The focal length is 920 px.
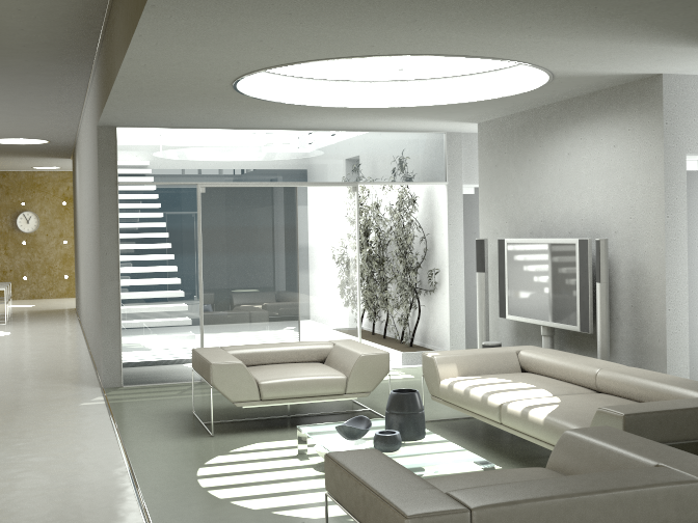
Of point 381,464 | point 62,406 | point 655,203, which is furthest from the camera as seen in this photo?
point 62,406

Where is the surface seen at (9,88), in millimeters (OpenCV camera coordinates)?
(-3930, -2005, 10662)

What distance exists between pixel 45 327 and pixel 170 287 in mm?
7354

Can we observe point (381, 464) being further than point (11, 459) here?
No

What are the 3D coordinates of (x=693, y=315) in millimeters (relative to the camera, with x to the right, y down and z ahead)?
(2688, 425, 7186)

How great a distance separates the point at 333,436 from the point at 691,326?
3.03 meters

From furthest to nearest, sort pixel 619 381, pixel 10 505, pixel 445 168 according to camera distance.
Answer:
1. pixel 445 168
2. pixel 619 381
3. pixel 10 505

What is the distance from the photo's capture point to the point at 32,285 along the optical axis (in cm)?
2358

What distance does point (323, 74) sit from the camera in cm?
819

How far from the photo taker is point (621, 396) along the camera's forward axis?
20.1 ft

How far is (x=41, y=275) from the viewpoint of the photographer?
23638 mm

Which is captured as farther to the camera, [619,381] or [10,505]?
[619,381]

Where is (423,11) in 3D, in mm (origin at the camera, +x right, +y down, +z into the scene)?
(388, -1305, 4787)

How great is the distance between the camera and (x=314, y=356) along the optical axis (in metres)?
8.11

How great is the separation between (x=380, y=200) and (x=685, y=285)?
18.2 feet

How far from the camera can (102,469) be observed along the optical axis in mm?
6196

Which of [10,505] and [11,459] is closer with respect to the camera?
[10,505]

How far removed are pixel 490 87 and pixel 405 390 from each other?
3111mm

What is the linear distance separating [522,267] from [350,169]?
2.61 metres

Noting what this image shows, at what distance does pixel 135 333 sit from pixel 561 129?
477 cm

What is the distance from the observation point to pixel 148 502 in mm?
5405

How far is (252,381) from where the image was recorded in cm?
720

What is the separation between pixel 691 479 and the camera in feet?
11.7
